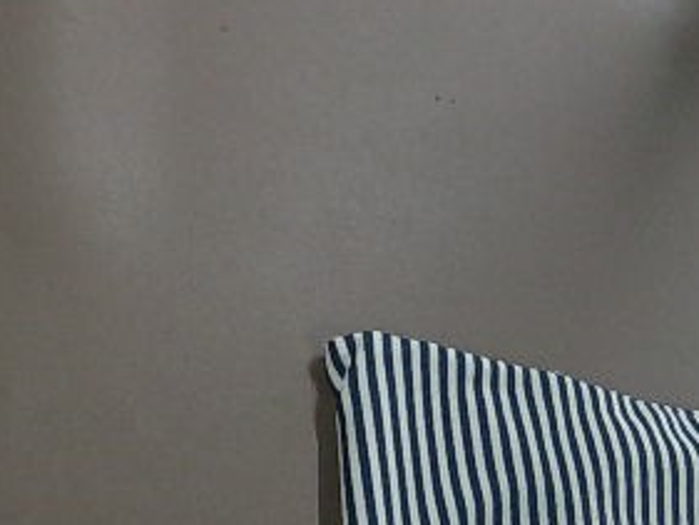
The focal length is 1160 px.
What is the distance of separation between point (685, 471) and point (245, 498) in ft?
0.532

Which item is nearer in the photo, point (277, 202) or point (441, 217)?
point (277, 202)

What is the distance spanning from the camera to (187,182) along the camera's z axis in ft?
1.323

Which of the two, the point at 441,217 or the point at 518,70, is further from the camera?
the point at 518,70

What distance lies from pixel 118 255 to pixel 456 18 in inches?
7.85

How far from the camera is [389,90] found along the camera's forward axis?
1.529ft

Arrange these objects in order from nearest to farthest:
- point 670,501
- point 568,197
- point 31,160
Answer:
point 31,160
point 670,501
point 568,197

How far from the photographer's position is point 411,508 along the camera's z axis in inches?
14.65

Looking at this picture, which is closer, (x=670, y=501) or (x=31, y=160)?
(x=31, y=160)

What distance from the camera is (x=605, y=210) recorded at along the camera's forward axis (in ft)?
1.581

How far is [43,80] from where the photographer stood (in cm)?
39.8

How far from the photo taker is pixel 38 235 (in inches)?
14.45

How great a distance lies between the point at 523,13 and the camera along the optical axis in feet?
1.712

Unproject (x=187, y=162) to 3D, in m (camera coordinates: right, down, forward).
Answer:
(-0.057, -0.035, 0.407)

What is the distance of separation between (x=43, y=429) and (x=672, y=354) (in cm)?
24.6

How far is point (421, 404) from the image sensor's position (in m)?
0.392

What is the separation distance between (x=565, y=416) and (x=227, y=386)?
122 mm

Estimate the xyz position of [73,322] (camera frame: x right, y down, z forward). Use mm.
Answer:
(-87, 19, 357)

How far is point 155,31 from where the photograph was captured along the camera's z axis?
0.431 metres

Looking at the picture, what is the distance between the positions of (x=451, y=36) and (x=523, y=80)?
3.5cm

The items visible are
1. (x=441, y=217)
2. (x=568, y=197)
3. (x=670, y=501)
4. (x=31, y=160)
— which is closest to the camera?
(x=31, y=160)

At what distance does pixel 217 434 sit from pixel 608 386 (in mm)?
155

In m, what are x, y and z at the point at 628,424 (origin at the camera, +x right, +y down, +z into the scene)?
(0.097, 0.057, 0.423)
